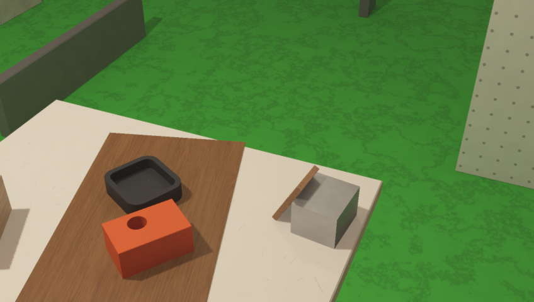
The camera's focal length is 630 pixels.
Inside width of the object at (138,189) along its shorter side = 7.2 centimeters
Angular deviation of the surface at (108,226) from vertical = 90°
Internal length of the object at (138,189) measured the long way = 8.1 centimeters
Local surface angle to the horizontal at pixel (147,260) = 90°
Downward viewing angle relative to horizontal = 36°
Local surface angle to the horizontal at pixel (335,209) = 0°
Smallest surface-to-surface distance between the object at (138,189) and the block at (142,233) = 3.3 centimeters
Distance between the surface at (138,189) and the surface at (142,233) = 14.2 centimeters
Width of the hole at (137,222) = 2.6 centimeters
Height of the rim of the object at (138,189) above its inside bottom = 1.7 centimeters
